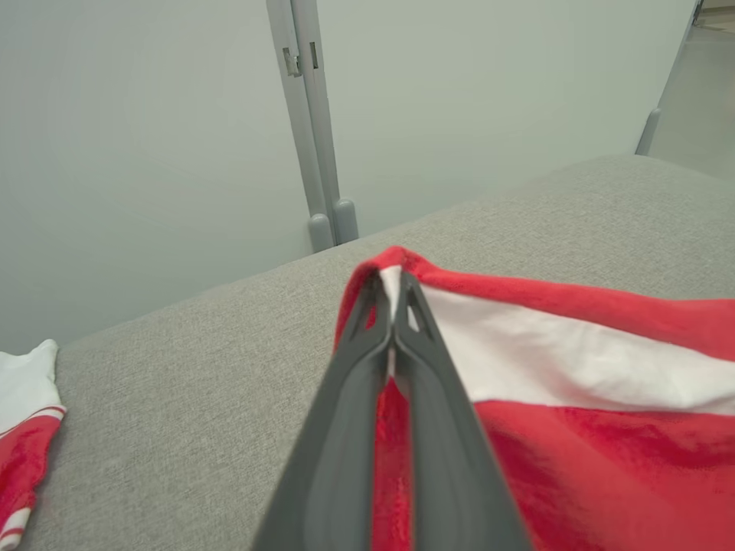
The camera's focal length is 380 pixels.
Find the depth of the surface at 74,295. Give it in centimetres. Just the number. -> 52.8
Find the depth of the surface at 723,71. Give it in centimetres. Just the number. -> 210.7
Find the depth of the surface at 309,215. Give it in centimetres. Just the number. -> 63.0
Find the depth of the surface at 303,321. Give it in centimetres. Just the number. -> 28.4
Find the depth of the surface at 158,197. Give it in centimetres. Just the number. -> 50.5
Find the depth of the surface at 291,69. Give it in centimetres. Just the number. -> 49.4
